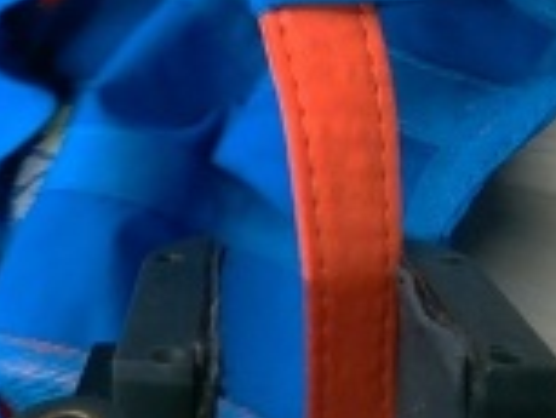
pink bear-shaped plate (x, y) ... Not in this picture.
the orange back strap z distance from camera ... 0.089 m.
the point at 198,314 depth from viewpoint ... 0.081 m.
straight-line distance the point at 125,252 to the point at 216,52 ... 0.044 m.
